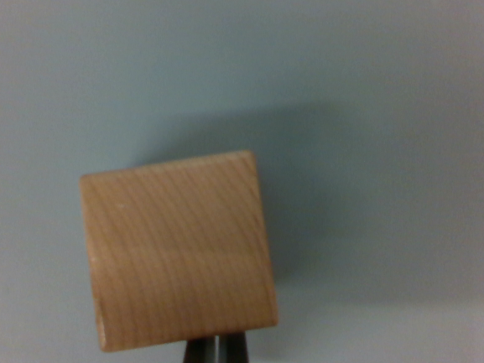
**Compute the depth of the small light wooden cube seen at (180, 265) in camera coordinates.
[A] 5 in [B] 9 in**
[A] 5 in

**Check whether the small light wooden cube seen at (180, 265) measures more than 3.5 in from side to side.
[A] Yes [B] No**
[B] No

